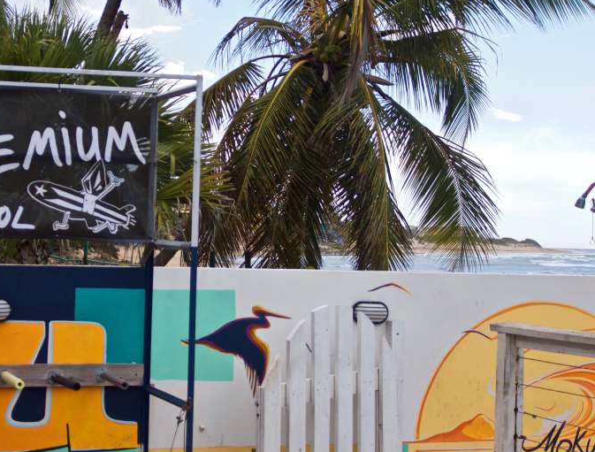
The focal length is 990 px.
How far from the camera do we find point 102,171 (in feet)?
22.5

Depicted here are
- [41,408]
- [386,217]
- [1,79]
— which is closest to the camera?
[41,408]

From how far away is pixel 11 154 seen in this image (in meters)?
6.63

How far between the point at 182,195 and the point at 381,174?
4446 millimetres

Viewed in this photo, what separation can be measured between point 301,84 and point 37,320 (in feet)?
25.1

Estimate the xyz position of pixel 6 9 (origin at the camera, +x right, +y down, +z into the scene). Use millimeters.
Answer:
(-4257, -3179, 14180)

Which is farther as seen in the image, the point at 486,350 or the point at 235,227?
the point at 235,227

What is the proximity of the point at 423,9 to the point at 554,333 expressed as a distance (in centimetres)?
785

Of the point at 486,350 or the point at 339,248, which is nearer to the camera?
the point at 486,350

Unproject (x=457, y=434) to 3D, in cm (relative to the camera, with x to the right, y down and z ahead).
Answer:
(138, 181, 879)

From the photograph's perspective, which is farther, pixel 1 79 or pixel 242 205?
pixel 242 205

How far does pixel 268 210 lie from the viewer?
44.7 feet

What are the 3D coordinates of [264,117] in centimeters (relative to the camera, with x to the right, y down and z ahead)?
(-44, -146, 1328)

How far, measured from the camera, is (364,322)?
7425mm

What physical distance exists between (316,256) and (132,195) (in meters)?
7.36

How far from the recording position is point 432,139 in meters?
13.6

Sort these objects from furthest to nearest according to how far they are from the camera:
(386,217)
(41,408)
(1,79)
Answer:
(386,217) > (1,79) > (41,408)

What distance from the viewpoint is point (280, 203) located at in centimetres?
1370

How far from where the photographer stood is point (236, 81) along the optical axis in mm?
14328

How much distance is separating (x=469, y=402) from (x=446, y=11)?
6.42 metres

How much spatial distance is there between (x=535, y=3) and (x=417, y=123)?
7.13 feet

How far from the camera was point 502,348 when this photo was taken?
6.85 metres

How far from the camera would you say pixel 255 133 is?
1328 centimetres
